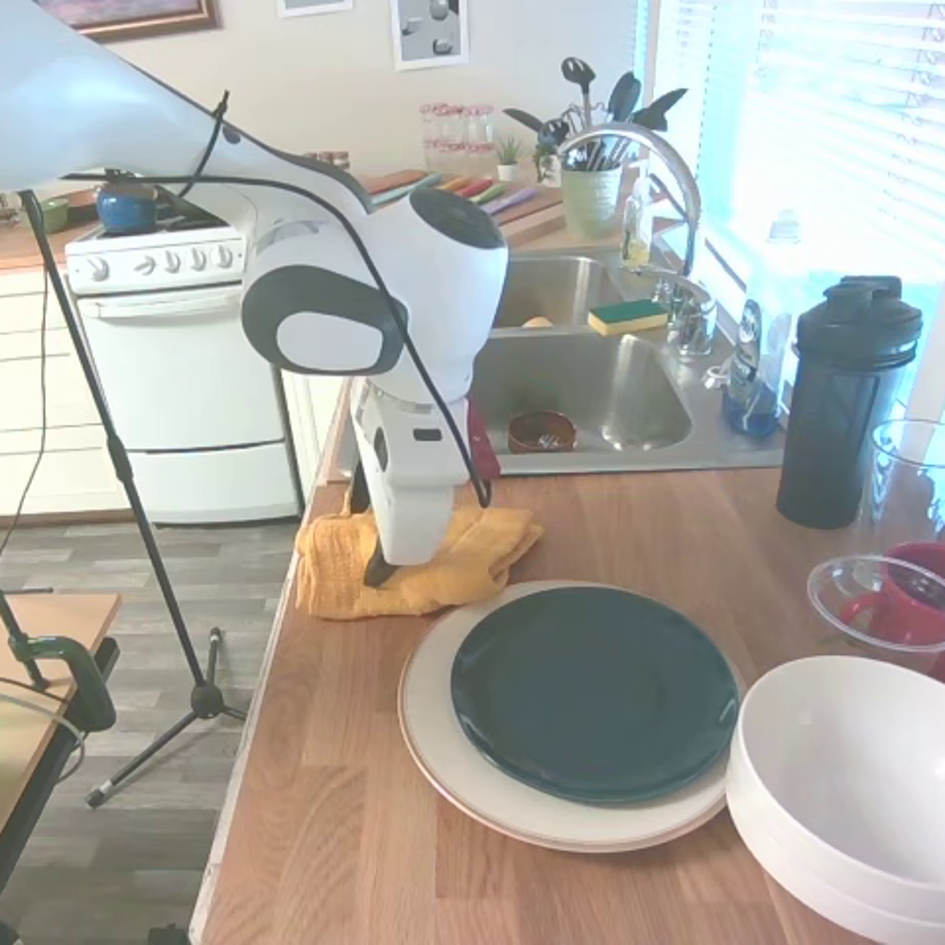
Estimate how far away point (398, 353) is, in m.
0.513
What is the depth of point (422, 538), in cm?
57.7
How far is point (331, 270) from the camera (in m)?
0.480
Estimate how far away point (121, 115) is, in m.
0.469
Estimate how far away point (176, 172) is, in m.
0.533
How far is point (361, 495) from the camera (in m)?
0.740
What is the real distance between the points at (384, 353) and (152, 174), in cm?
20.8
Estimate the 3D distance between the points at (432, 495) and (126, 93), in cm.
33.0
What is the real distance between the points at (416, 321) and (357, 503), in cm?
27.8
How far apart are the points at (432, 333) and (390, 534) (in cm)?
15.5
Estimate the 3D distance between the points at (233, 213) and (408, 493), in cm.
24.5
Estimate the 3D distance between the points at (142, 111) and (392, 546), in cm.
34.2
